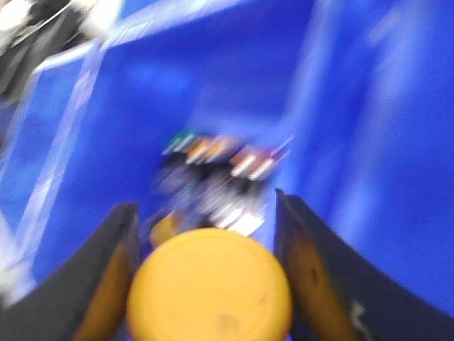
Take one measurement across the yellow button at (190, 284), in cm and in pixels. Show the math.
Physical size ≈ 3.2 cm
Endpoints: (133, 284), (286, 284)
Apparent size = 286 - 133 = 153 px
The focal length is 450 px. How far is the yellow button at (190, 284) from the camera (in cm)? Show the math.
Distance = focal length × physical size / apparent size = 450 × 3.2 / 153 = 9.4 cm
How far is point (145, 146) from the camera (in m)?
0.649
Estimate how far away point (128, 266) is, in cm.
9.9
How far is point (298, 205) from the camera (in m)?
0.107
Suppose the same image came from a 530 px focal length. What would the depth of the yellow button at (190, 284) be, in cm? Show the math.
Distance = focal length × physical size / apparent size = 530 × 3.2 / 153 = 11.1 cm
